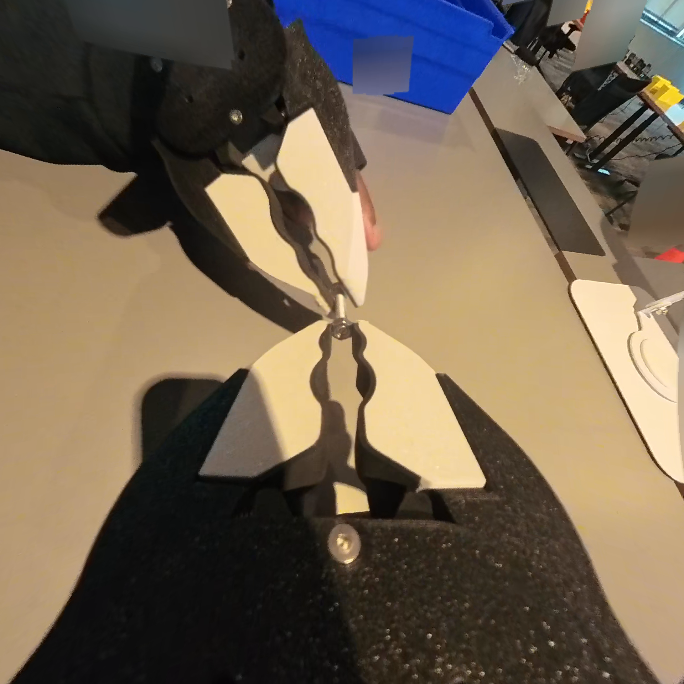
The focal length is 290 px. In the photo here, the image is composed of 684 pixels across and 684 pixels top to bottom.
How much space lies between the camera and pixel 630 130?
13.530 ft

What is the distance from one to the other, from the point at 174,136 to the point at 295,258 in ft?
0.259

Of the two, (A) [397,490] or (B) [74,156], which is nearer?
(A) [397,490]

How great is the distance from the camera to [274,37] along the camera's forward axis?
0.400 ft

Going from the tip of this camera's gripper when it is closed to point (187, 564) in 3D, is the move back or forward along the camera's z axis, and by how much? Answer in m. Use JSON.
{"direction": "back", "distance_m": 0.097}

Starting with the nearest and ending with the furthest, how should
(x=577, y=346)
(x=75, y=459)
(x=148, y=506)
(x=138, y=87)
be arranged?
(x=148, y=506) < (x=75, y=459) < (x=138, y=87) < (x=577, y=346)

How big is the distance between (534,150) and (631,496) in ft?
1.711

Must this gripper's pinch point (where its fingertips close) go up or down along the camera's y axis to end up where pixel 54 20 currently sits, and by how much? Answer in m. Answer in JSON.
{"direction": "up", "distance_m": 0.168}

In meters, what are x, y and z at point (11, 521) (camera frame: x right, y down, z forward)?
(-0.151, 0.082, 0.131)

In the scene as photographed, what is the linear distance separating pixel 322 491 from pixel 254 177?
0.178 meters

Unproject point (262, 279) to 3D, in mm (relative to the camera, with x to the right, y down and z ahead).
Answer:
(-62, -48, 223)

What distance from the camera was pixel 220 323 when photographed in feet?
0.655

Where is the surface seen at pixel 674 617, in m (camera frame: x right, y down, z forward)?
(0.244, 0.202, 0.211)

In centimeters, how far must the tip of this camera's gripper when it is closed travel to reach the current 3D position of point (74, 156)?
23.9

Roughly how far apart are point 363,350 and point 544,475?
22.4cm

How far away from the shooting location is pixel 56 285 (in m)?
0.178

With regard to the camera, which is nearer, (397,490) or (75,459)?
(397,490)

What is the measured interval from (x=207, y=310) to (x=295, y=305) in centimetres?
6.2

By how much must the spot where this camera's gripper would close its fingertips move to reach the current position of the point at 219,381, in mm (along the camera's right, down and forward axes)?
(-78, 36, 40)

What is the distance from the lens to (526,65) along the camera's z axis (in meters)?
2.355

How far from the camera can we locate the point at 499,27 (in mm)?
365

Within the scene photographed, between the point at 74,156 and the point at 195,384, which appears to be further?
the point at 74,156

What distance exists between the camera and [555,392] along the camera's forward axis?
0.883 feet

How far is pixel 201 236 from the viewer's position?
22.3cm

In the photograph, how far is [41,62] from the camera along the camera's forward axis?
0.548ft

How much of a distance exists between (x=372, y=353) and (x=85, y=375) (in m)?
0.169

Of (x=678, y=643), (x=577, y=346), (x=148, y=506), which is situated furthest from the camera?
(x=577, y=346)
